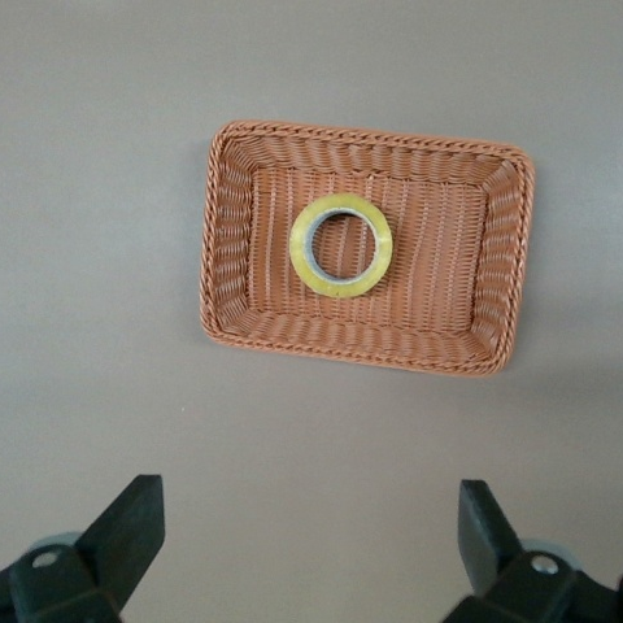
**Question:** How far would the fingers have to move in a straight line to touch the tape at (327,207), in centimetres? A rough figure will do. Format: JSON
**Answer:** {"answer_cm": 43}

